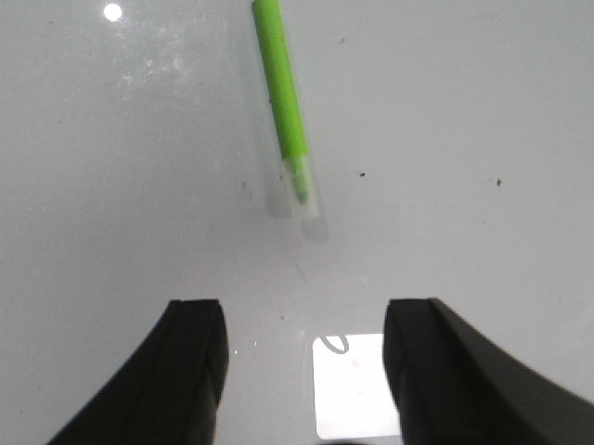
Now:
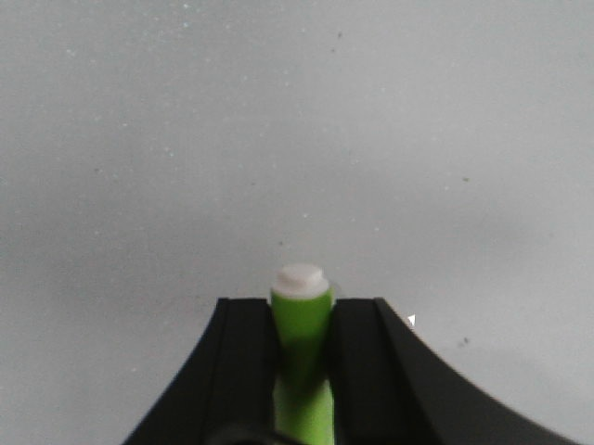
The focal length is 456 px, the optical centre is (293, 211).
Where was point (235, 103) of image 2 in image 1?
out of view
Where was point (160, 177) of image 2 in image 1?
out of view
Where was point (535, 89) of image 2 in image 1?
out of view
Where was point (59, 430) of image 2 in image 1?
[137, 108]
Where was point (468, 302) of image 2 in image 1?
[336, 20]
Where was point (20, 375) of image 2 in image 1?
[116, 79]
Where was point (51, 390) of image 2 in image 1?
[132, 86]
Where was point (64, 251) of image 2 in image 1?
[136, 13]
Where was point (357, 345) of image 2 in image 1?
on the gripper
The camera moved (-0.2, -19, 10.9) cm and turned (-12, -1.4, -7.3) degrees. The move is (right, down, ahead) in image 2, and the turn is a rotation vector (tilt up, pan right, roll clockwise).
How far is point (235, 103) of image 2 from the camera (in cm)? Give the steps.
Match in image 1: out of view, so can't triangulate
Depth by eye ≈ 12.4 cm
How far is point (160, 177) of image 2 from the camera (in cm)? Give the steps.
Match in image 1: out of view, so can't triangulate
Depth by eye ≈ 12.7 cm
